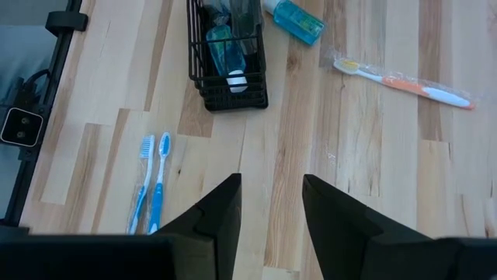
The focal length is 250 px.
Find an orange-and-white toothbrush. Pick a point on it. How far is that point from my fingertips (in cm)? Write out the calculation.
Where the fingertips would meet: at (273, 184), depth ≈ 10.9 cm
Orange-and-white toothbrush: at (345, 65), depth ≈ 33.1 cm
Forward = object depth - fingertip depth = 33.1 - 10.9 = 22.2 cm
Right of the fingertips ≈ 11.8 cm
Down from the fingertips ≈ -11.8 cm
Distance = √(forward² + right² + down²) = √(22.2² + 11.8² + (-11.8)²) = 27.8 cm
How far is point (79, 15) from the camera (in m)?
0.367
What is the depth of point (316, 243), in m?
0.088
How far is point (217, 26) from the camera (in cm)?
33.2
